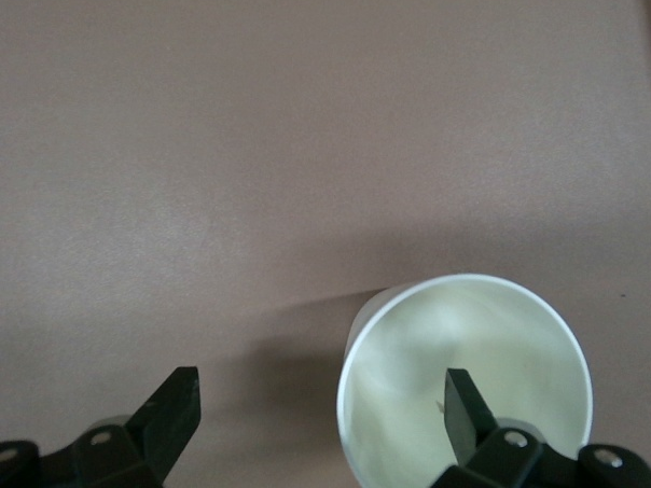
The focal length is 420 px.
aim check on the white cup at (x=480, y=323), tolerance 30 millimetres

No.

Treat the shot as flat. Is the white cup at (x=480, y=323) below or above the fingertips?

Above.

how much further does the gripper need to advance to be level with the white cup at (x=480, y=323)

About 29 millimetres.

